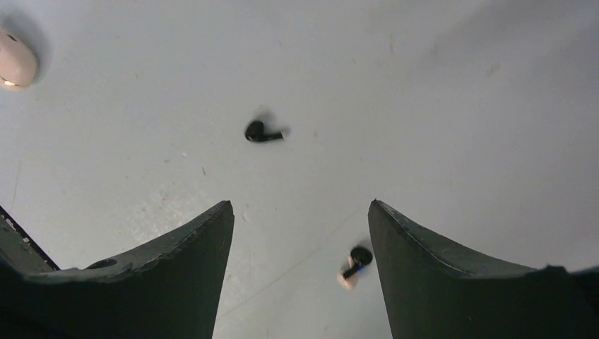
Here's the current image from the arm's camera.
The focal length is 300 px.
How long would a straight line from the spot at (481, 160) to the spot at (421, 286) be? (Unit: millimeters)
167 mm.

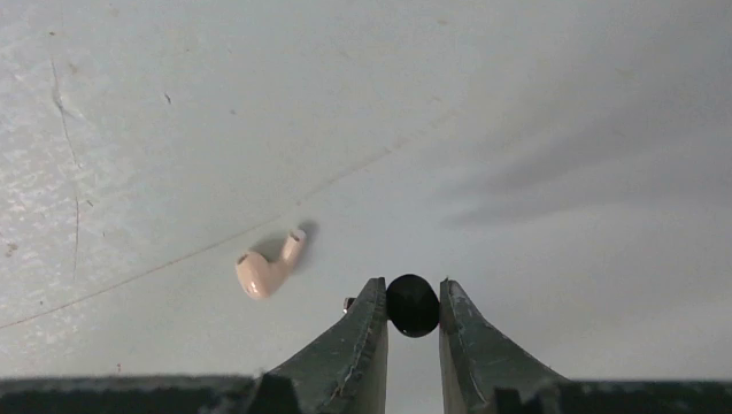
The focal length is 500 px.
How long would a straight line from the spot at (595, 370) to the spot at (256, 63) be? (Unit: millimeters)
195 mm.

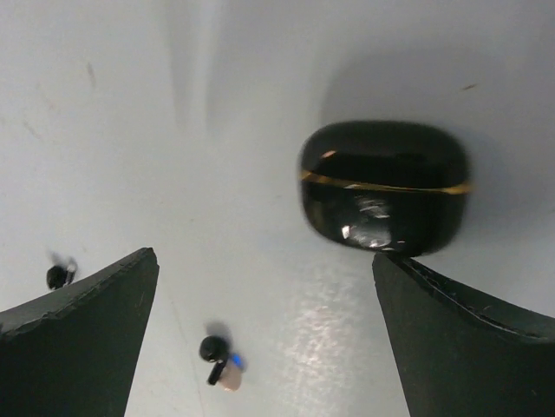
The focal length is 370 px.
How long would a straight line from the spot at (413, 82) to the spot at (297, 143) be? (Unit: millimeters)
45 mm.

